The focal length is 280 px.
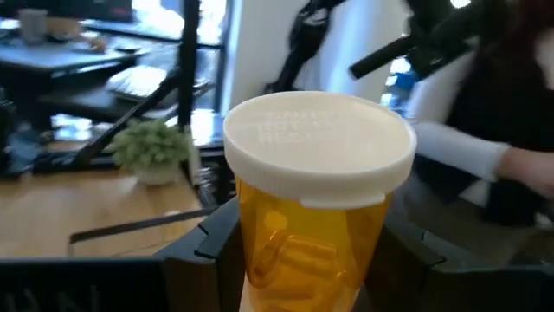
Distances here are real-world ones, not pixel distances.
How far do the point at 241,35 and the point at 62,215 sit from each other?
2.142 meters

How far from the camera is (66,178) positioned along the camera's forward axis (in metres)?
0.604

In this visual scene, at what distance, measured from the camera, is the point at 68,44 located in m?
1.104

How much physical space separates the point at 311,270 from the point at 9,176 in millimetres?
727

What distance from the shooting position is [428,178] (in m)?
0.601

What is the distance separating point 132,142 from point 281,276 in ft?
1.901

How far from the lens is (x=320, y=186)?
0.063 metres

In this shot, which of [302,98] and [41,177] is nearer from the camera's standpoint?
[302,98]

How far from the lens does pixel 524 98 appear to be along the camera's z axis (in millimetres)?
510

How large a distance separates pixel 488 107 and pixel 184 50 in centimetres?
63.8

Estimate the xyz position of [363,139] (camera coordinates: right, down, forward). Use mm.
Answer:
(22, -5, 72)

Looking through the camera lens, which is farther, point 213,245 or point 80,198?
point 80,198

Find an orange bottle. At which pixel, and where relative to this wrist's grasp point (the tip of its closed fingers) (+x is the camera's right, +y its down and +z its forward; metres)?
[316, 204], offset (-0.002, -0.009, -0.045)

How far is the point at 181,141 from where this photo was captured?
612 millimetres

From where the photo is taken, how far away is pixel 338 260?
0.076 meters

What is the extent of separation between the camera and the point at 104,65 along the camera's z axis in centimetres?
105.3

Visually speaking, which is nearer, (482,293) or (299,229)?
(482,293)

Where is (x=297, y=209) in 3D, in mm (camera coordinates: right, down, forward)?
(4, 12, 68)
